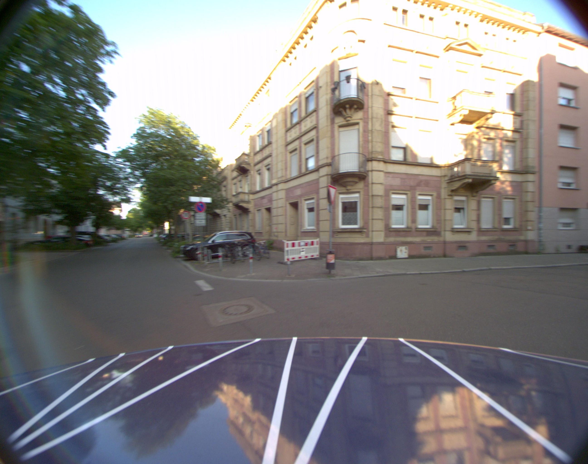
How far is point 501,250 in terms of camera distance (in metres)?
12.4

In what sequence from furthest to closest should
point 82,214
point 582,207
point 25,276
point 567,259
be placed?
point 82,214 > point 582,207 > point 567,259 > point 25,276

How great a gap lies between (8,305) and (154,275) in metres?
3.75

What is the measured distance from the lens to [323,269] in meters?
9.12

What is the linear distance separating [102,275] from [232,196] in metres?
16.8

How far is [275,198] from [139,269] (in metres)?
9.35

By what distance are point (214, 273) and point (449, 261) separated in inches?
467

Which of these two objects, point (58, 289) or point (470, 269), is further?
point (470, 269)

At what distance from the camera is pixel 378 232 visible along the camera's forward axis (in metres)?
10.5

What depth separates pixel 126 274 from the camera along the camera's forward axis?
8782 millimetres

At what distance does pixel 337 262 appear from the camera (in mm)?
10581

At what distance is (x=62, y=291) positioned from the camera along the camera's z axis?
6215 mm

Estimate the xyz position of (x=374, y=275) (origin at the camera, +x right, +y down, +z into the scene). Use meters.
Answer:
(3.10, 1.61, 8.07)

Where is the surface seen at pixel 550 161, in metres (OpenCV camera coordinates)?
(16.43, -4.71, 13.27)

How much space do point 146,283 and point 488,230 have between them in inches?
685

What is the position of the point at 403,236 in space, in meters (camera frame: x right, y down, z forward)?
(5.78, 0.13, 11.00)

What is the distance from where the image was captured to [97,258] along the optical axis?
14.9m

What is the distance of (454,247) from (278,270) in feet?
32.7

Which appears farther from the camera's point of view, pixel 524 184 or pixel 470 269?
pixel 524 184

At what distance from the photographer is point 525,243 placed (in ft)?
42.1

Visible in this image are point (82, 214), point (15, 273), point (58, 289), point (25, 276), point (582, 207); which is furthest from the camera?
point (82, 214)

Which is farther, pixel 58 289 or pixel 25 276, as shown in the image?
pixel 25 276

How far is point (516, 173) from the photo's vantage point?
41.3ft
